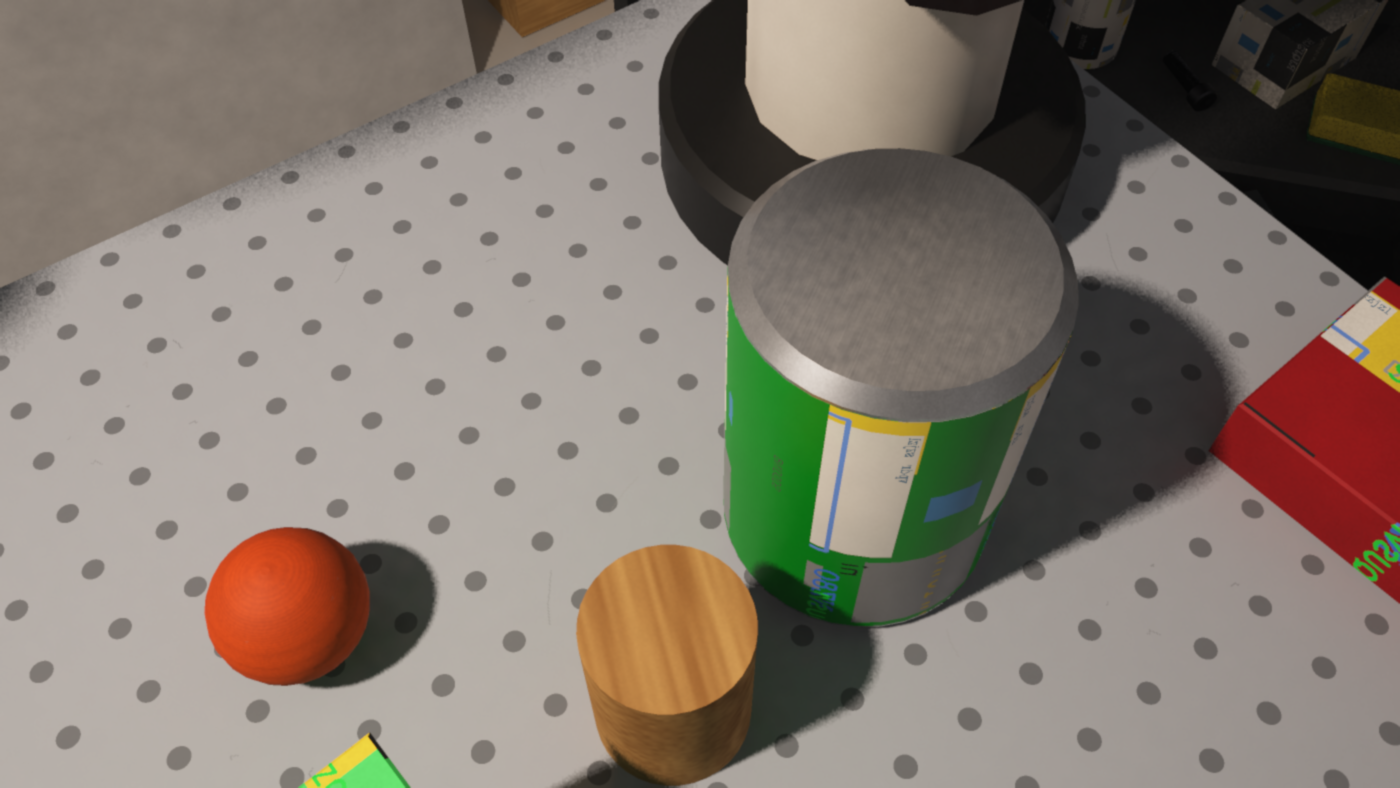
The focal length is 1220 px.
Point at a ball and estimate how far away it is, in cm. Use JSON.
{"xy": [287, 606], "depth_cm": 29.1}
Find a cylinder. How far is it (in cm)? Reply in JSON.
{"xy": [669, 662], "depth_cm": 26.7}
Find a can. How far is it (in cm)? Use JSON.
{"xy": [884, 376], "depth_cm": 23.9}
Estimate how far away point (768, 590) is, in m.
0.327
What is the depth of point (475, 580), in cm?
33.6
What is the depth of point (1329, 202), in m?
1.424
